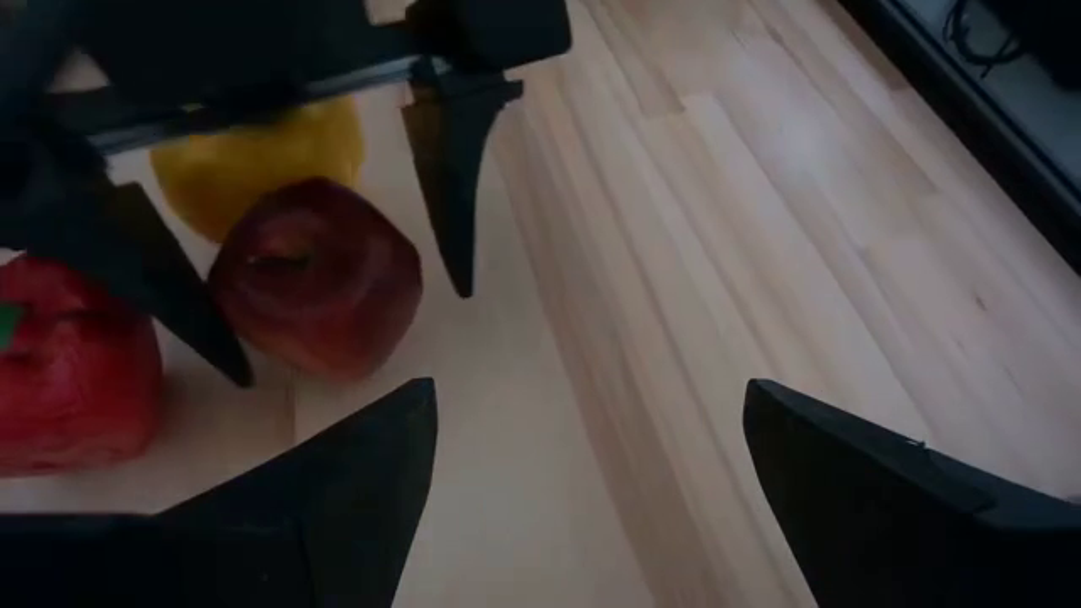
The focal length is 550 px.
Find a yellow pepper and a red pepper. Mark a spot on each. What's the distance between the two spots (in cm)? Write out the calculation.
Yellow pepper: pixel (220, 169), depth ≈ 17.8 cm
Red pepper: pixel (80, 357), depth ≈ 15.3 cm
Offset in the image plane ≈ 6.4 cm
Depth offset = 17.8 - 15.3 = 2.5 cm
Distance = sqrt(offset in the image plane^2 + depth offset^2) = sqrt(6.4^2 + 2.5^2) = 6.9 cm
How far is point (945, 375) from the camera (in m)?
0.248
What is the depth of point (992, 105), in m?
0.316
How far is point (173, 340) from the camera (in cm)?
22.6
